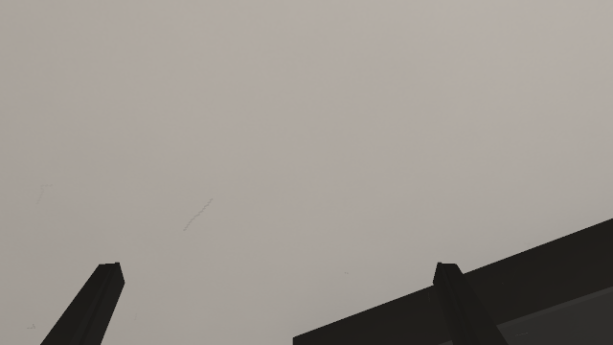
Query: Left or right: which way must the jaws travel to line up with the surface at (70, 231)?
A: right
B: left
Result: B: left
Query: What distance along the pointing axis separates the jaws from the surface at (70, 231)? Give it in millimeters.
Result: 12 mm.
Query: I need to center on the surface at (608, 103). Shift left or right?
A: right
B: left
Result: A: right
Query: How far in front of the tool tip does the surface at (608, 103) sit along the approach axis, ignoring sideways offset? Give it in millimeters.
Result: 10 mm.
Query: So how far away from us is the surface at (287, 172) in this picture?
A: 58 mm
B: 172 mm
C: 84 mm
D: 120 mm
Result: D: 120 mm
